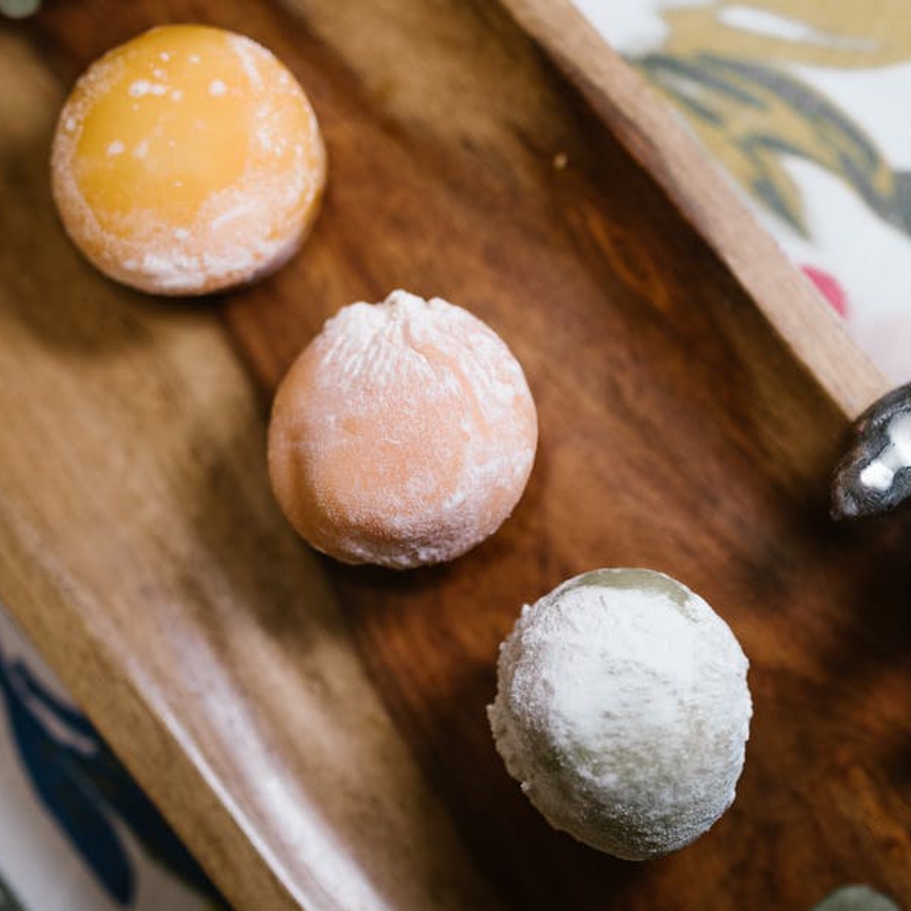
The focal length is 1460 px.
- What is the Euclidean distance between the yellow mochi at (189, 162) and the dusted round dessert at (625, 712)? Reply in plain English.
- That's roughly 4.5 inches.
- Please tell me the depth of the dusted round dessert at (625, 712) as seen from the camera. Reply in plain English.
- Its depth is about 8.6 inches.
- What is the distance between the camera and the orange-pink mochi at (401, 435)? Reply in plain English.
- Close to 9.1 inches.
